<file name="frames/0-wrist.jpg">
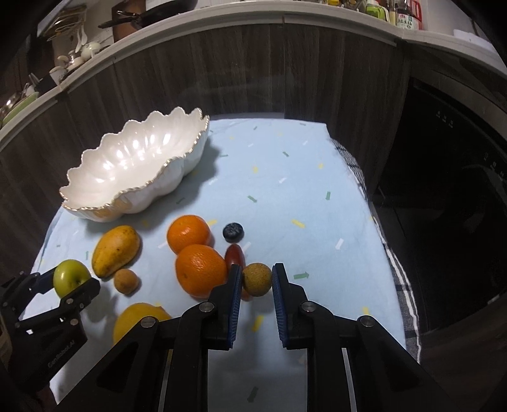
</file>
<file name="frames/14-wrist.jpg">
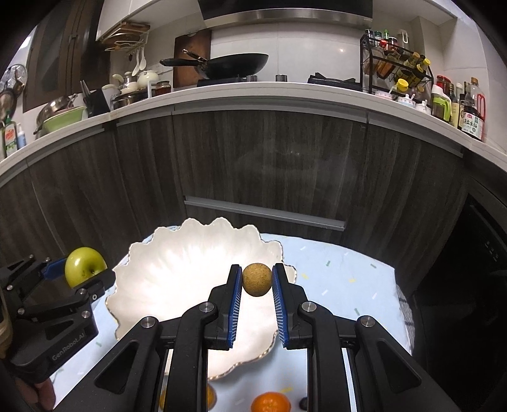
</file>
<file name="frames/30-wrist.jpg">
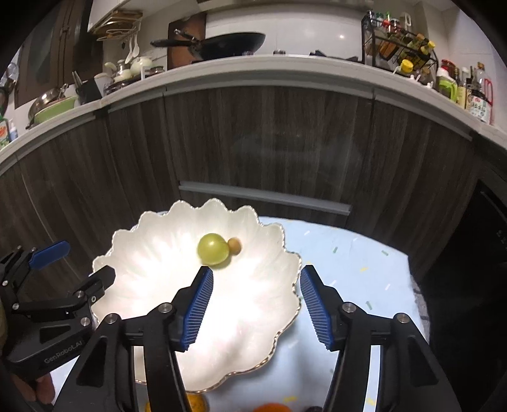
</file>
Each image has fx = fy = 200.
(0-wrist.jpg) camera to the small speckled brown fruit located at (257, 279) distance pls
11.8 cm

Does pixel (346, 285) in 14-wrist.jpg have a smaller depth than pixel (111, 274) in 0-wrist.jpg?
No

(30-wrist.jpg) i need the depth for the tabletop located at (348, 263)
29.7 cm

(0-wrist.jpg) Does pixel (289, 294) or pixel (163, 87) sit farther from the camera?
Pixel (163, 87)

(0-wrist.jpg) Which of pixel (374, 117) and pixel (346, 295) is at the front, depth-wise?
Pixel (346, 295)

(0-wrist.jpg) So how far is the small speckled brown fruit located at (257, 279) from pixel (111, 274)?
18.1 cm

